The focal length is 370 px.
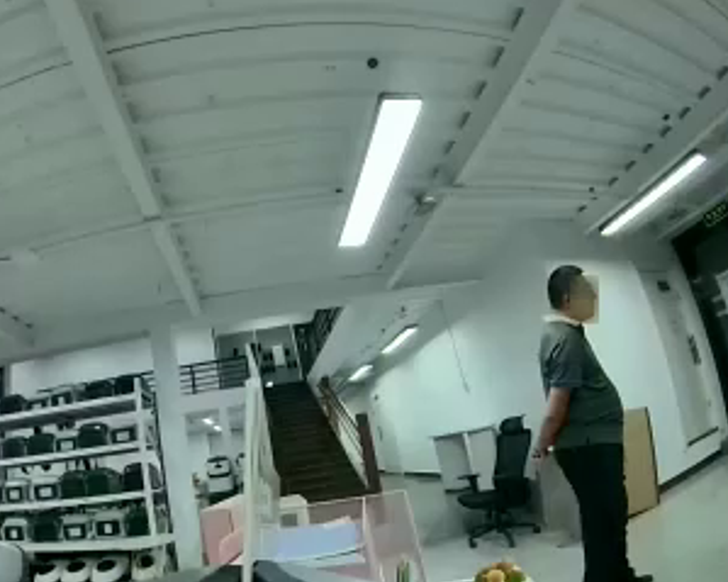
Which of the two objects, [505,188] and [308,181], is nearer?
[308,181]

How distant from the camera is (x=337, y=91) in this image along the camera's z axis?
1979 mm

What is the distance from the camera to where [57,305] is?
2.734 metres

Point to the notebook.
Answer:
(249, 483)

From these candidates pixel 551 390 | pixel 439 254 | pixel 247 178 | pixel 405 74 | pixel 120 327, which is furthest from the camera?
pixel 439 254

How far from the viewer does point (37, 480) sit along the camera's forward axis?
214.6 cm

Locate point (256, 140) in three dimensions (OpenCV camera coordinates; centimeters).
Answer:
(-57.8, -89.9, 209.3)

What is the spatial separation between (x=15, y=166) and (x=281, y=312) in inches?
104.76

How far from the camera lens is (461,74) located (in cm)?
208.6

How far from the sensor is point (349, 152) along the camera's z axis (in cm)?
243.1

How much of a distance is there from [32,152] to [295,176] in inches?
62.91

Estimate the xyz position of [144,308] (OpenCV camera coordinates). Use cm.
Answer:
(-223.5, 9.7, 337.9)

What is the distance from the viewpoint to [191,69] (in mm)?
1552

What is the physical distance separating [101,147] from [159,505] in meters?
2.950

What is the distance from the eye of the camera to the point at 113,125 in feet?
4.803

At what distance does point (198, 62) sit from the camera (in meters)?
1.541

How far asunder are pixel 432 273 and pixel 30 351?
456.1cm

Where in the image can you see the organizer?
[317,546]

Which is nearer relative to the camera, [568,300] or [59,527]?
[568,300]
